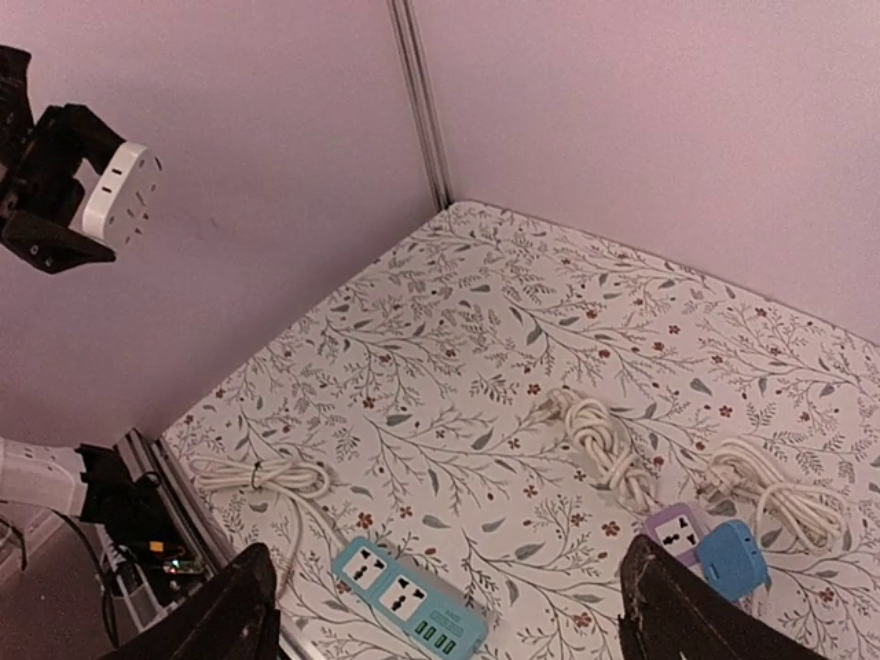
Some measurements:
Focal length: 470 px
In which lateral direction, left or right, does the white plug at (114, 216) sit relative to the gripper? left
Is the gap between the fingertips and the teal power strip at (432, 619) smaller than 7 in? no
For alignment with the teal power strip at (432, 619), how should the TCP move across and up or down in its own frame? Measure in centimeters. left by 0.8, down by 29.2
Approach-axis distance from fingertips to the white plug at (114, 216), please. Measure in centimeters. 16.5
